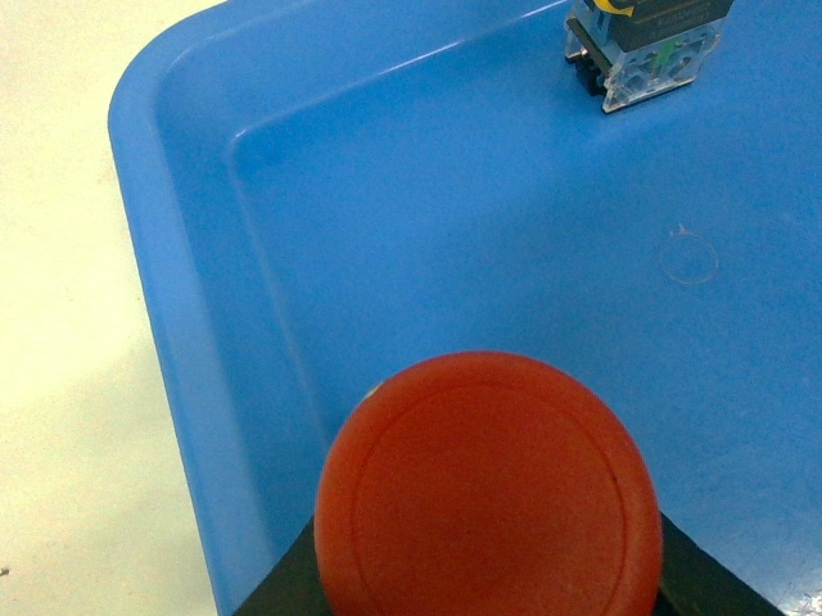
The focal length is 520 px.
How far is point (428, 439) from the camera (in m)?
0.07
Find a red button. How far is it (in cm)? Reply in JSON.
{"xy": [486, 488], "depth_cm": 6.3}
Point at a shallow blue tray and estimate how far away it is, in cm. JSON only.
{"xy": [373, 186], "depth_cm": 16.2}
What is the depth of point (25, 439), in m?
0.14
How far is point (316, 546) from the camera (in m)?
0.07
